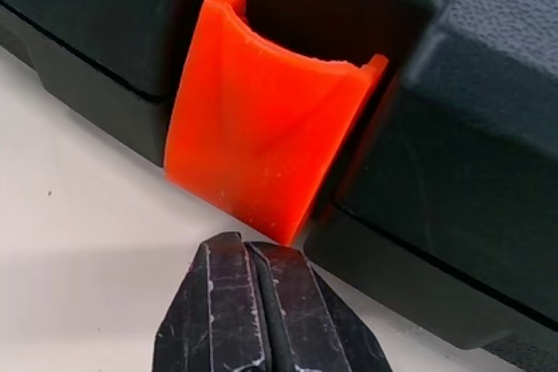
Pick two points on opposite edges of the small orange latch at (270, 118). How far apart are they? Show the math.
Physical size ≈ 2.6 cm
Edges: (180, 73), (337, 152)
Size in pixels = √((337 − 180)² + (152 − 73)²) = 176 px
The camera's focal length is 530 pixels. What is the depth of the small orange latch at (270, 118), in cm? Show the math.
Depth = focal length × physical size ÷ size in pixels = 530 × 2.6 ÷ 176 = 7.8 cm
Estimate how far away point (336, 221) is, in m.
0.092
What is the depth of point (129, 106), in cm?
10.3
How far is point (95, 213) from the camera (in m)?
0.119
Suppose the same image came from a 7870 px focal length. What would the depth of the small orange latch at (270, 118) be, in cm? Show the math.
Depth = focal length × physical size ÷ size in pixels = 7870 × 2.6 ÷ 176 = 116.3 cm
